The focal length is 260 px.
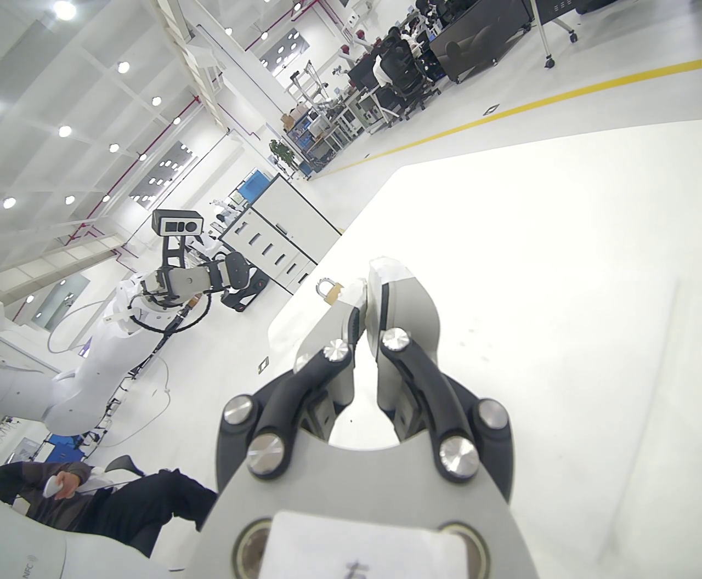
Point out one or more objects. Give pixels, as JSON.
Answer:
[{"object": "lock", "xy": [328, 291]}]

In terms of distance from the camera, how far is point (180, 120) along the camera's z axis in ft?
17.120

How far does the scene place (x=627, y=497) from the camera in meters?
0.133

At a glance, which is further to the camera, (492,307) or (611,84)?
(611,84)

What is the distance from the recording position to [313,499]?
0.163 feet

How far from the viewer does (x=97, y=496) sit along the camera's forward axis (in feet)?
2.542

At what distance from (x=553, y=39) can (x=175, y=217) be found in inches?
146.22

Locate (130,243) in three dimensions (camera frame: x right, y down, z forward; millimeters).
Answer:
(-4524, -619, 4974)

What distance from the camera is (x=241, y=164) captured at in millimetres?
5700

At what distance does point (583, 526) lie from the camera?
0.138 meters

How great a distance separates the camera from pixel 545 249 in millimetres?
269

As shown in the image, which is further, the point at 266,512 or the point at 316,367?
the point at 316,367

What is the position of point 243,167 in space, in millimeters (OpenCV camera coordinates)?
(-2529, -2377, 5720)

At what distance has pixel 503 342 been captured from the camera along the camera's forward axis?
241 millimetres

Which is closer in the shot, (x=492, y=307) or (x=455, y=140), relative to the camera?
(x=492, y=307)

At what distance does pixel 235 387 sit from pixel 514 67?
4114 mm

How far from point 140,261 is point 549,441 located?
6.629m

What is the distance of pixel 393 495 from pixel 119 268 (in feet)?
22.030
